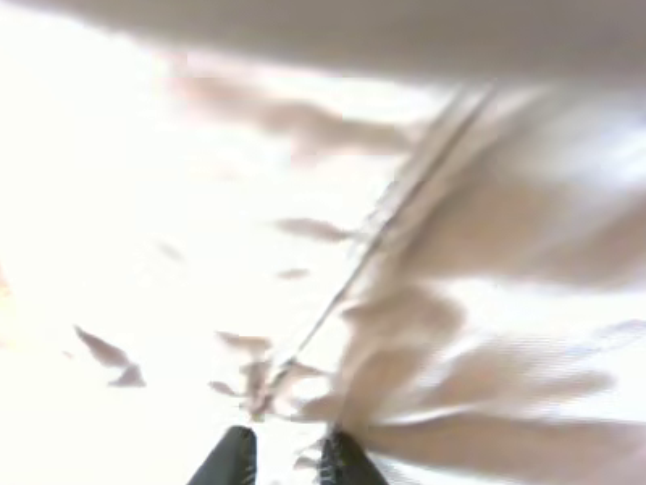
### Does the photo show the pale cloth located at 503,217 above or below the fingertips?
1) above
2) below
1) above

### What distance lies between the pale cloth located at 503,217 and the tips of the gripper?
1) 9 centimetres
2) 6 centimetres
2) 6 centimetres

